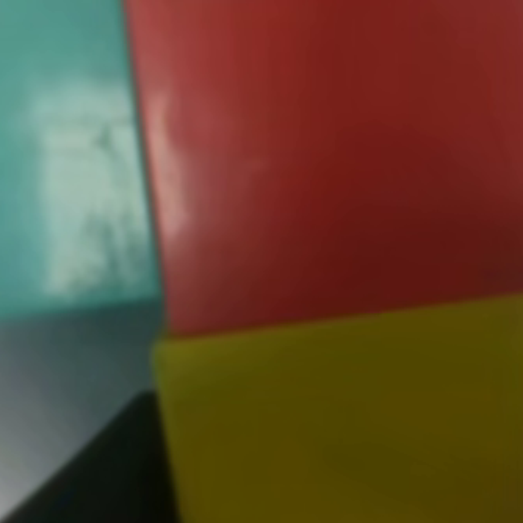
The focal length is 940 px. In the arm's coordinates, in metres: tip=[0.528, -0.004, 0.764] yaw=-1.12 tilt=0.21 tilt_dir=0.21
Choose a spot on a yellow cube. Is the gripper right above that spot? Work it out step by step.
Yellow cube: at (357, 431)
Going straight down, the gripper lands at: (413, 436)
Gap right in the image ≈ -0.008 m
Gap up in the image ≈ 0.009 m
Image right, in the arm's axes = (cos(yaw), sin(yaw)) = (cos(-1.12), sin(-1.12)) = (0.436, -0.900)
Image up, in the arm's axes = (-sin(yaw), cos(yaw)) = (0.900, 0.436)
Move = gap right * image right + gap up * image up = -0.008 * (0.436, -0.900) + 0.009 * (0.900, 0.436) = (0.005, 0.011) m
New position = tip + move = (0.528, -0.004) + (0.005, 0.011) = (0.533, 0.007) m
Length of the move = sqrt(0.005^2 + 0.011^2) = 0.012 m
Lined up (within 0.02 m)? 0.012 < 0.02, so yes
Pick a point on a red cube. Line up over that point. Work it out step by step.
Red cube: at (342, 100)
Going straight down, the gripper lands at: (413, 436)
Gap right in the image ≈ -0.009 m
Gap up in the image ≈ 0.043 m
Image right, in the arm's axes = (cos(yaw), sin(yaw)) = (cos(-1.12), sin(-1.12)) = (0.436, -0.900)
Image up, in the arm's axes = (-sin(yaw), cos(yaw)) = (0.900, 0.436)
Move = gap right * image right + gap up * image up = -0.009 * (0.436, -0.900) + 0.043 * (0.900, 0.436) = (0.035, 0.027) m
New position = tip + move = (0.528, -0.004) + (0.035, 0.027) = (0.563, 0.023) m
Length of the move = sqrt(0.035^2 + 0.027^2) = 0.044 m
Already lined up (within 0.02 m)? 0.044 >= 0.02, so no
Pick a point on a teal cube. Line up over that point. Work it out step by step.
Teal cube: at (7, 100)
Going straight down, the gripper lands at: (413, 436)
Gap right in the image ≈ -0.043 m
Gap up in the image ≈ 0.043 m
Image right, in the arm's axes = (cos(yaw), sin(yaw)) = (cos(-1.12), sin(-1.12)) = (0.436, -0.900)
Image up, in the arm's axes = (-sin(yaw), cos(yaw)) = (0.900, 0.436)
Move = gap right * image right + gap up * image up = -0.043 * (0.436, -0.900) + 0.043 * (0.900, 0.436) = (0.020, 0.057) m
New position = tip + move = (0.528, -0.004) + (0.020, 0.057) = (0.548, 0.053) m
Length of the move = sqrt(0.020^2 + 0.057^2) = 0.060 m
Already lined up (within 0.02 m)? 0.060 >= 0.02, so no
